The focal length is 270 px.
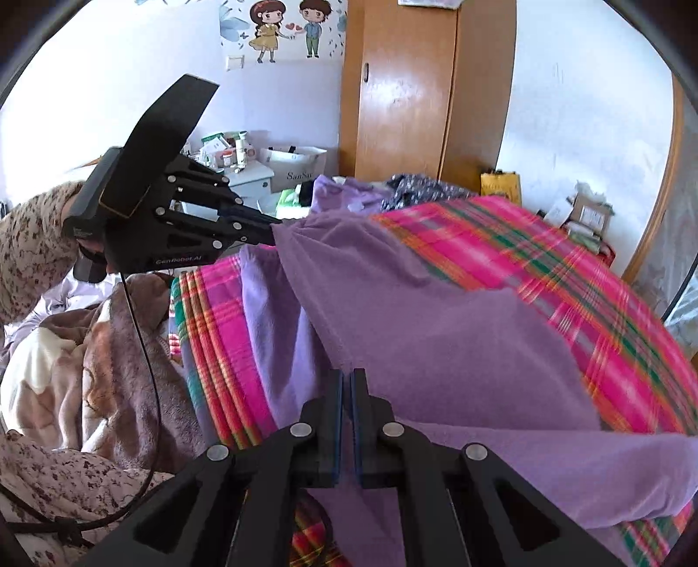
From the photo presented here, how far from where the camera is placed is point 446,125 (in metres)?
0.884

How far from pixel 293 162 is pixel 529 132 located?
1302mm

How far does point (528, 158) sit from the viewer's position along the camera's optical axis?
1.050 meters

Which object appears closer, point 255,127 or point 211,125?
point 211,125

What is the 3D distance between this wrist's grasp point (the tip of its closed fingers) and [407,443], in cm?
6.1

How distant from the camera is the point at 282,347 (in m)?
0.211

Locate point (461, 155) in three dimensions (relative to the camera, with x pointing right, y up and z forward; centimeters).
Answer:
(54.4, 71.4, 104.0)

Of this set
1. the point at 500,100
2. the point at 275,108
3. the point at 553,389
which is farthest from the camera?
the point at 275,108

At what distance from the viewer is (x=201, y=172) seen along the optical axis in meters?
0.187

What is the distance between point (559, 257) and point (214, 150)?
1.392 meters

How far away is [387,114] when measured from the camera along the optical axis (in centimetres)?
95.4

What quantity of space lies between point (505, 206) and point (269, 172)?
3.002ft

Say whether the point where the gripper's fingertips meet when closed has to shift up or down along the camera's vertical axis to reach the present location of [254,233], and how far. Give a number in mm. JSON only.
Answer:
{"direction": "up", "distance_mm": 95}

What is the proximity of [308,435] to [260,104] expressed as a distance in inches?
63.86

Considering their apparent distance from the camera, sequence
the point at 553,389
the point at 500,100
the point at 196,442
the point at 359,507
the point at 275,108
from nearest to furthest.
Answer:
the point at 359,507, the point at 553,389, the point at 196,442, the point at 500,100, the point at 275,108

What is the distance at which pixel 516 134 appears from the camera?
1039mm

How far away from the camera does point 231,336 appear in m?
0.227

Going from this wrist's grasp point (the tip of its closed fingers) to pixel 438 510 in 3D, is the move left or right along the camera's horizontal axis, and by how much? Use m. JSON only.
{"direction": "right", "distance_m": 0.020}

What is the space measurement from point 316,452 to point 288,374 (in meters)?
0.125

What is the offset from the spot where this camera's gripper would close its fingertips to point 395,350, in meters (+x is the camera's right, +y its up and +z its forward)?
(0.035, 0.004, 0.061)

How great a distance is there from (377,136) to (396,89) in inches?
9.95

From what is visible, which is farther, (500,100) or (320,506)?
(500,100)

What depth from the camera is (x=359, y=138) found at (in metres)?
1.082

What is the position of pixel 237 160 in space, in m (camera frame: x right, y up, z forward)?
(-0.518, 0.691, 1.058)

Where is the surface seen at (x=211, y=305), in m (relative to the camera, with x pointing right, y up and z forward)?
(-0.141, 0.001, 0.256)

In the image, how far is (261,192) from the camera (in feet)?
3.326
